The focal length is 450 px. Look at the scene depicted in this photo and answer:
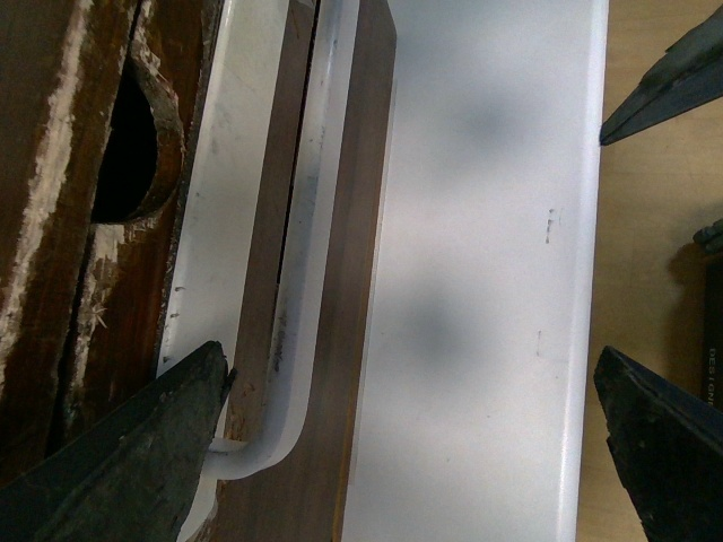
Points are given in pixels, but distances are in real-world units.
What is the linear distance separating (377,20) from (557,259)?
17.5 centimetres

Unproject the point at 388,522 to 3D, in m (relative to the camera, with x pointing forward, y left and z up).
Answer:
(0.259, -0.015, -0.142)

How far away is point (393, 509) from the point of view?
0.852ft

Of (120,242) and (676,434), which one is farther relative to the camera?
(120,242)

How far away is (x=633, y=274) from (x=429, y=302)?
81.6cm

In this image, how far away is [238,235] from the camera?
0.441 ft

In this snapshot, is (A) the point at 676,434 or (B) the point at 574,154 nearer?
(A) the point at 676,434

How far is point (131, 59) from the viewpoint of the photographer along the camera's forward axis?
106 millimetres

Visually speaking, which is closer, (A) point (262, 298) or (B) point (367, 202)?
(A) point (262, 298)

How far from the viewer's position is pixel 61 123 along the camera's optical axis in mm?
88

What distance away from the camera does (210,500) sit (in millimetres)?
133

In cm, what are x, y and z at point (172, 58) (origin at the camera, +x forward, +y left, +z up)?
(11.3, 4.8, 5.6)

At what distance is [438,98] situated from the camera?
29.2 cm

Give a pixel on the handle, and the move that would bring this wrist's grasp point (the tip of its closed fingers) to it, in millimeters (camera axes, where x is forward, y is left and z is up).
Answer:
(305, 282), offset (9, 24, 17)

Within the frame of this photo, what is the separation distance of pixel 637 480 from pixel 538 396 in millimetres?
168

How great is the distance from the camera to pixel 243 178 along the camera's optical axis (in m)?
0.136

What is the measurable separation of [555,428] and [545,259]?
92 millimetres

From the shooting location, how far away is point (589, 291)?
249mm
